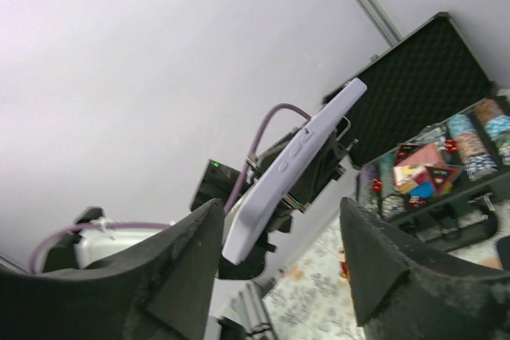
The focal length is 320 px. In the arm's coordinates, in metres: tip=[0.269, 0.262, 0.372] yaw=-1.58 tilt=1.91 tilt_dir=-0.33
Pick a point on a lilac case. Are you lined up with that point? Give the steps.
Lilac case: at (292, 170)
Going straight down, the gripper lands: below the image
Error right in the image: about 0.006 m
Error up in the image: about 0.034 m
Image right, in the arm's axes = (cos(yaw), sin(yaw)) = (cos(-1.58), sin(-1.58)) = (-0.009, -1.000)
Image up, in the arm's axes = (-sin(yaw), cos(yaw)) = (1.000, -0.009)
Move = error right * image right + error up * image up = 0.006 * (-0.009, -1.000) + 0.034 * (1.000, -0.009) = (0.034, -0.006) m
New position = tip + move = (0.269, 0.262) + (0.034, -0.006) = (0.303, 0.256) m
Length of the move = sqrt(0.034^2 + (-0.006)^2) = 0.035 m
Lined up (within 0.02 m)? 0.035 >= 0.02, so no
